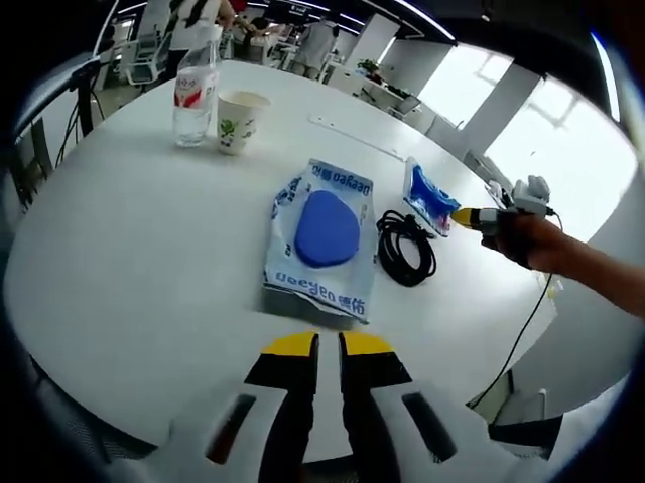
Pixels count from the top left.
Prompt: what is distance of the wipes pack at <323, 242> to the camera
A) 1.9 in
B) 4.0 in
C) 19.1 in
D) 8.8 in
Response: D

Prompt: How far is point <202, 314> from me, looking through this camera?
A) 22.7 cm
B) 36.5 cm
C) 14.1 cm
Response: C

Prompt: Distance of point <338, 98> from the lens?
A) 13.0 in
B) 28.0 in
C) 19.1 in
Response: B

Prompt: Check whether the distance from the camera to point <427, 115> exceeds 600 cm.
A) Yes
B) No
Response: B

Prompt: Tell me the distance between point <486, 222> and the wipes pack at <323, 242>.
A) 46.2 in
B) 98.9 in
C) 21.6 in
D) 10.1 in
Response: D

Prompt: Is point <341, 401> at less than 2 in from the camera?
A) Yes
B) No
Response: B

